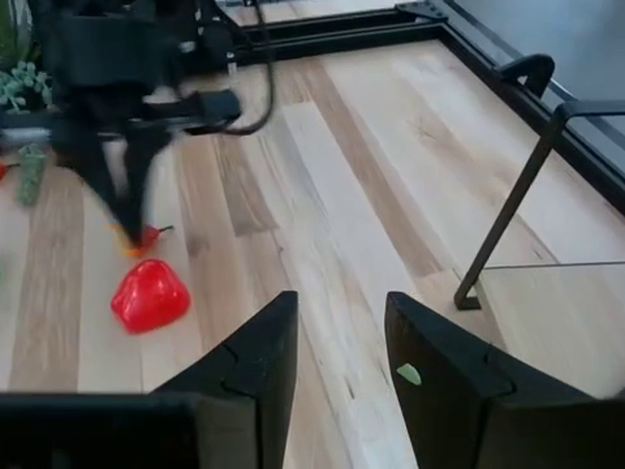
Query: what depth is the spot at [412, 164] at
Report lengths in centimetres. Return JSON.
Result: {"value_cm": 44.7}
Query: depth from camera for the spot at [98, 133]
Report lengths in centimetres. Return JSON.
Result: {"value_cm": 26.0}
Query: Guess how far the spot at [275, 124] is from the lens. Report lengths in centimetres. Return JSON.
Result: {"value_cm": 48.6}
Query: what is distance between the spot at [98, 133] and the spot at [425, 377]
Report lengths in centimetres. Return JSON.
Result: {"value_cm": 25.4}
Query: Which is closer to the camera if you compare the spot at [425, 377] and the spot at [333, 302]? Return JSON.
Result: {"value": "spot at [425, 377]"}
Query: How far apart, point to point, are the spot at [275, 124] and the spot at [340, 386] (centimetres)? Return JSON.
Result: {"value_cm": 30.7}
